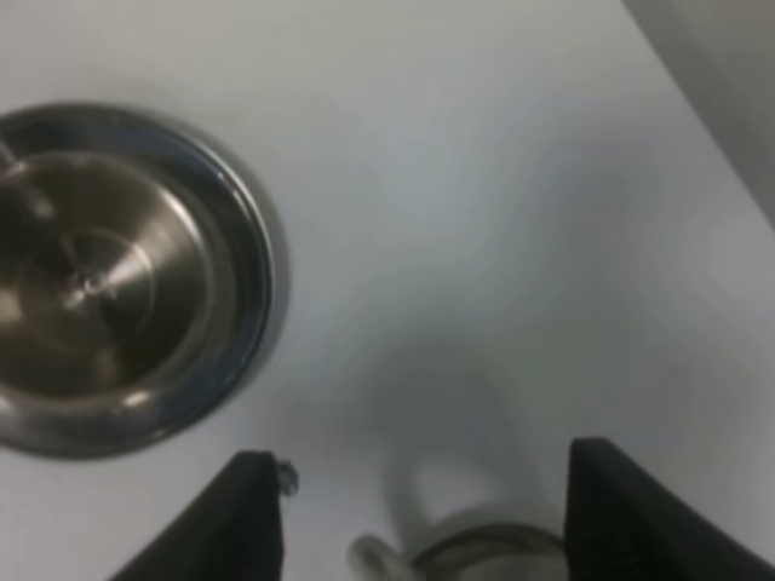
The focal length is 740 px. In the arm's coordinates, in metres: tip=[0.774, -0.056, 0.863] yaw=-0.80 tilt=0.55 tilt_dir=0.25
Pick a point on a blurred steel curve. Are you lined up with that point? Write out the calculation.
Blurred steel curve: pixel (472, 548)
Where the gripper would land: (284, 418)
Offset right in the image ~ 0.059 m
Offset up in the image ~ -0.041 m
Image right, in the arm's axes = (cos(yaw), sin(yaw)) = (cos(-0.80), sin(-0.80)) = (0.697, -0.717)
Image up, in the arm's axes = (-sin(yaw), cos(yaw)) = (0.717, 0.697)
Move = offset right * image right + offset up * image up = 0.059 * (0.697, -0.717) + (-0.041) * (0.717, 0.697) = (0.012, -0.071) m
Target = tip + move = (0.774, -0.056) + (0.012, -0.071) = (0.786, -0.127) m
Distance to move = sqrt(0.012**2 + (-0.071)**2) = 0.072 m
Lined up (within 0.02 m)? 0.072 >= 0.02, so no
